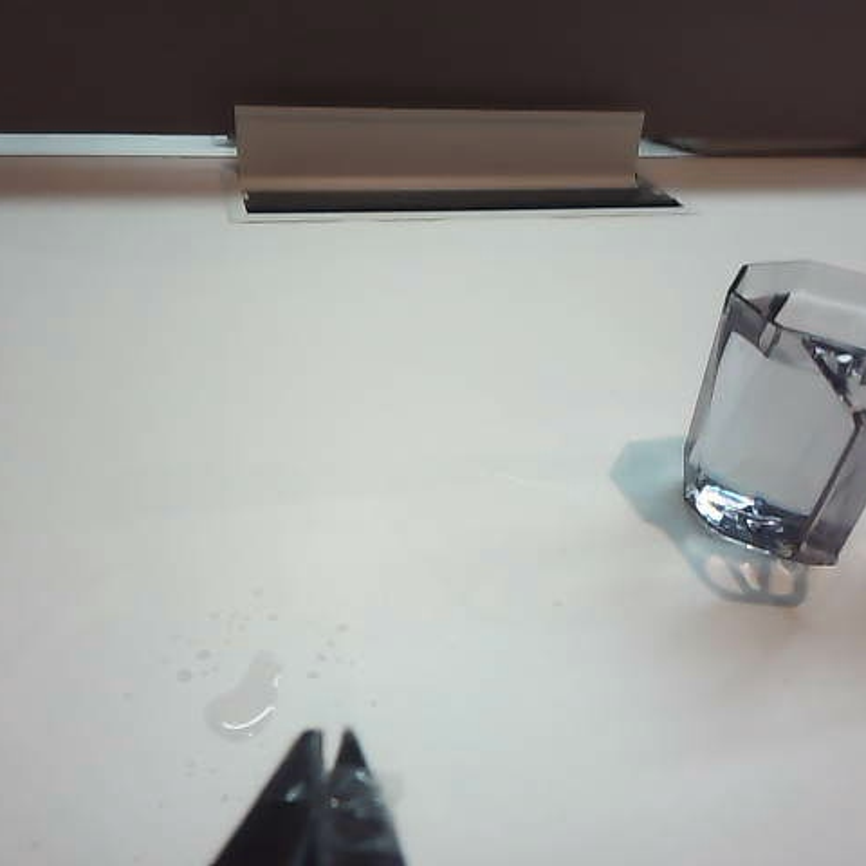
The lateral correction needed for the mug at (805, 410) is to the right.
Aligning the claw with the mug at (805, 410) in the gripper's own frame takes 15.1 centimetres to the right and 5.7 centimetres down.
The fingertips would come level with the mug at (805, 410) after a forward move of 20.2 centimetres.
